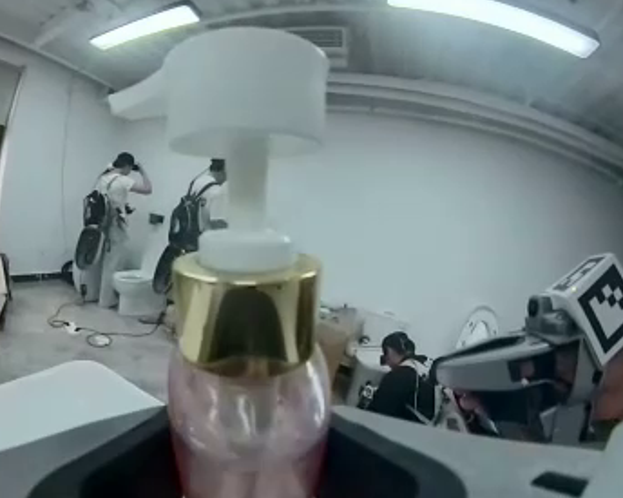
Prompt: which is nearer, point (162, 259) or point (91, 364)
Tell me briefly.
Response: Depth-wise, of point (162, 259) and point (91, 364), the nearer is point (91, 364).

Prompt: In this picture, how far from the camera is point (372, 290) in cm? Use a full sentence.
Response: In this image, the depth of point (372, 290) is roughly 266 centimeters.

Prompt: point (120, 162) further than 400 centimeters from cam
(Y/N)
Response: N.

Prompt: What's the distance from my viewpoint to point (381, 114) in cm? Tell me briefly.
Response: Point (381, 114) sits 274 centimeters from the camera.

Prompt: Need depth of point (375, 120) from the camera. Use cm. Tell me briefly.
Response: Judging by eye, point (375, 120) is 275 centimeters from the camera.

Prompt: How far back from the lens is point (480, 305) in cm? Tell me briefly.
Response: Along the camera's viewing axis, point (480, 305) is 248 centimeters out.

